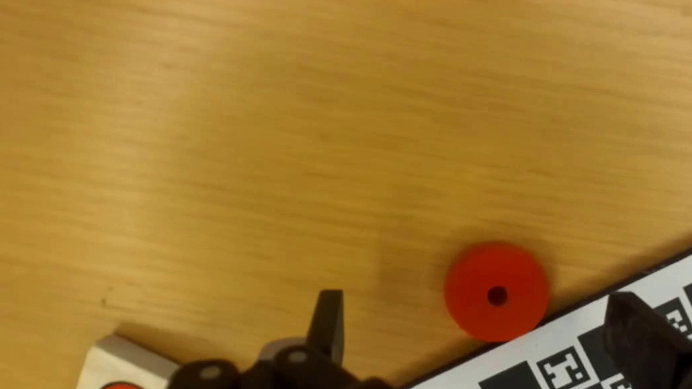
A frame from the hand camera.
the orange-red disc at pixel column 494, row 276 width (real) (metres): 0.036
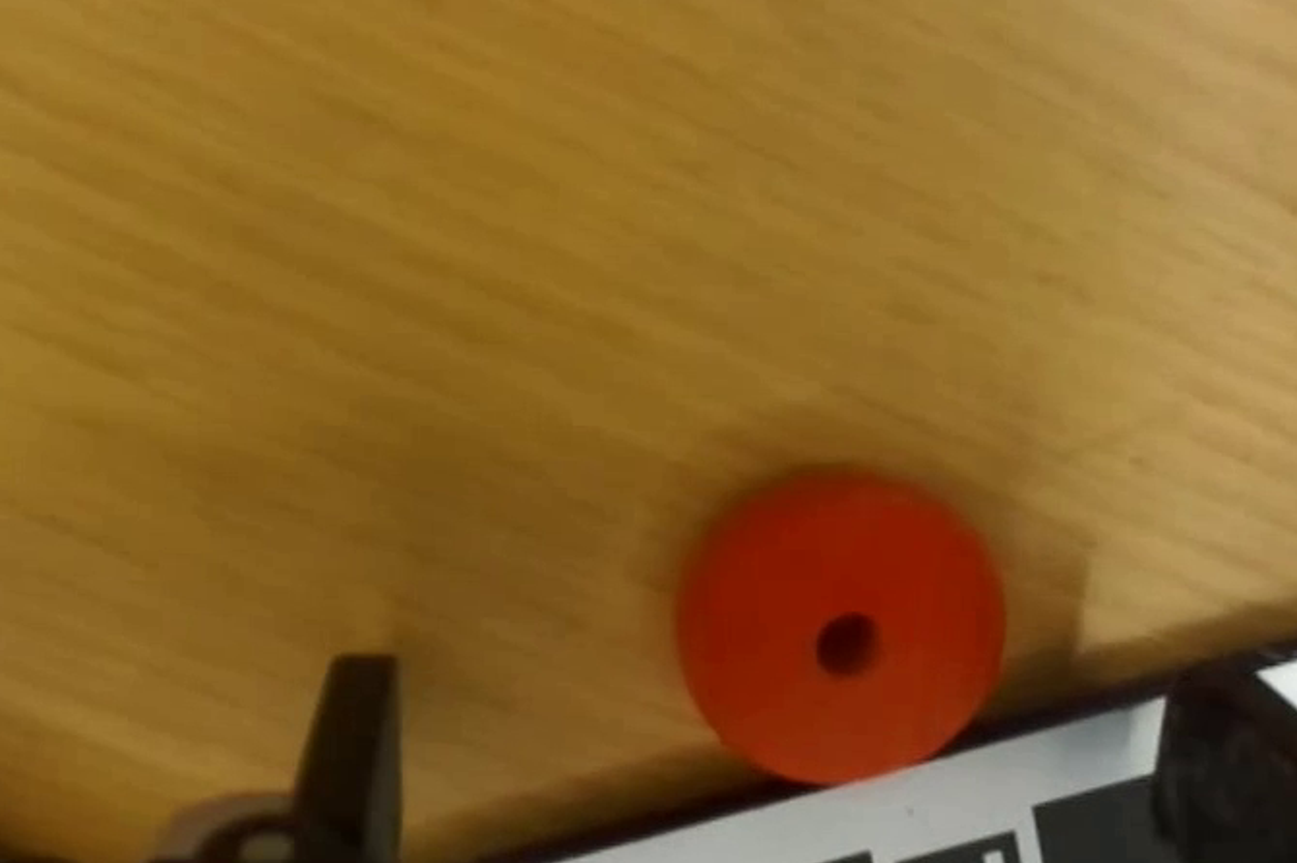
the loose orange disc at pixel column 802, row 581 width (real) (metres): 0.037
